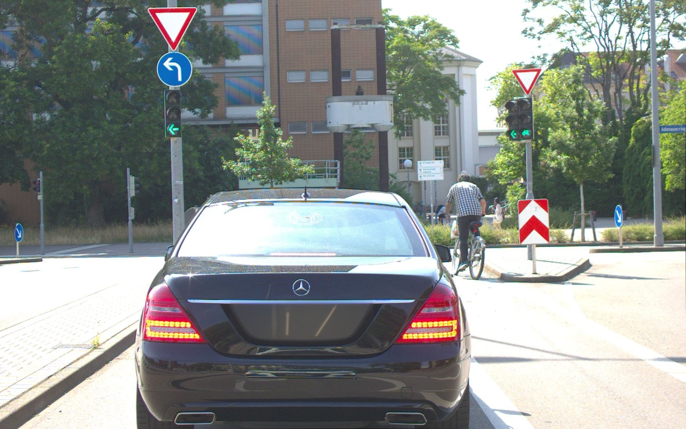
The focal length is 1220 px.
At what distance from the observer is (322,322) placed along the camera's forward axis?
608cm

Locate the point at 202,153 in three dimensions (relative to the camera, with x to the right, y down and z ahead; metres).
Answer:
(-6.88, -2.79, 61.12)

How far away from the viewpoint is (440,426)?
20.5ft

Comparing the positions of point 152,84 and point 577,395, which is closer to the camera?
point 577,395

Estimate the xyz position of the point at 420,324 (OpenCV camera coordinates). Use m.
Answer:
(0.40, 0.56, 6.07)

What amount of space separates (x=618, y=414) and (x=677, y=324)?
20.0 ft

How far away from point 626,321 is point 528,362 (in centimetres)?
391

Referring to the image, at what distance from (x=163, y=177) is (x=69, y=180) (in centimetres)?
452

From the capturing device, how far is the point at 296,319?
6044 millimetres

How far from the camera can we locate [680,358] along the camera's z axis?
445 inches

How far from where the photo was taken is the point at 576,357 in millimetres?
11337

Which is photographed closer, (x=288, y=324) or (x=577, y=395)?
(x=288, y=324)

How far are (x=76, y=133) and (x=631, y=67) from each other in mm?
36174

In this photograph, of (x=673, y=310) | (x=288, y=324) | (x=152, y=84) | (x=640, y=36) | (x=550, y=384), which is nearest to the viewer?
(x=288, y=324)

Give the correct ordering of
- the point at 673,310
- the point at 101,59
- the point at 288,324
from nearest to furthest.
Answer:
the point at 288,324 < the point at 673,310 < the point at 101,59

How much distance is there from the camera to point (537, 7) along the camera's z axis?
249 feet

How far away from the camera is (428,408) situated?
6103mm

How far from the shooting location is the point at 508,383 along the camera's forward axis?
32.2 ft

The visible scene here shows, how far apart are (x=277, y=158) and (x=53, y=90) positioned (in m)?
16.0

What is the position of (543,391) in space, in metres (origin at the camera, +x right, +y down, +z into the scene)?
(1.56, 1.39, 9.44)

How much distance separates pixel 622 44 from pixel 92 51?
110ft

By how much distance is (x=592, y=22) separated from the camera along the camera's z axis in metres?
79.3
